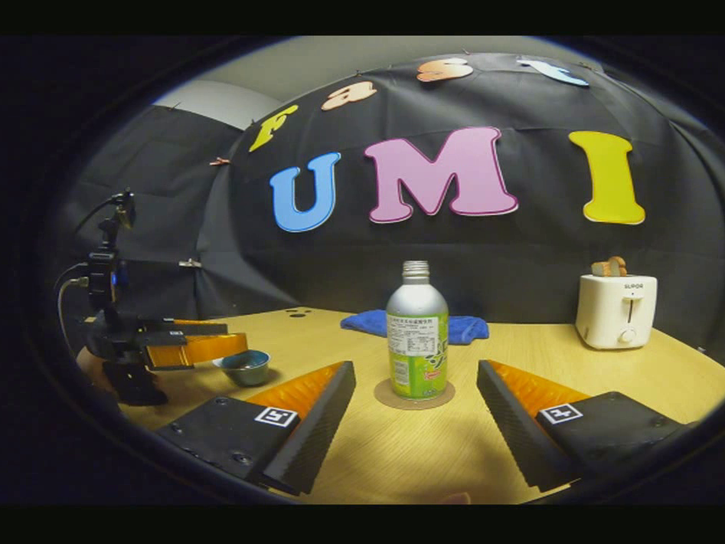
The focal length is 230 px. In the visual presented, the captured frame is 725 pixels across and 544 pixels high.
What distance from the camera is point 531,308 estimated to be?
16.83 inches

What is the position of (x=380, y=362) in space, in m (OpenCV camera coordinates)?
(0.022, 0.157, 0.331)

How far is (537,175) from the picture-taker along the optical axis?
35.0cm

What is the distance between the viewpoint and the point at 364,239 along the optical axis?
610 millimetres

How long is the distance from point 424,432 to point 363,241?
0.528 m

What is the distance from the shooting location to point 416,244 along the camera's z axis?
0.541 m

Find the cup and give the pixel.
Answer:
(245, 368)

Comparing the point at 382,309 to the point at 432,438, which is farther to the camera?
the point at 382,309

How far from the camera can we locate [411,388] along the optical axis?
20.5 cm

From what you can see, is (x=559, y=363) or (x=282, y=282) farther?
(x=282, y=282)

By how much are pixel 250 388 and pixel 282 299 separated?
634 mm

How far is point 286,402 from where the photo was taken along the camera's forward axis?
91mm

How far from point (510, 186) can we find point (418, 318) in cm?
41.6

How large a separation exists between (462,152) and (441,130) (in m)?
0.090

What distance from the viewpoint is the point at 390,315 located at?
218 millimetres

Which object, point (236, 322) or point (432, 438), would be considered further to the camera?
point (236, 322)

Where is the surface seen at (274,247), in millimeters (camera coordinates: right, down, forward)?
(-331, -104, 804)

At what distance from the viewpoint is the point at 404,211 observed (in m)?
0.534
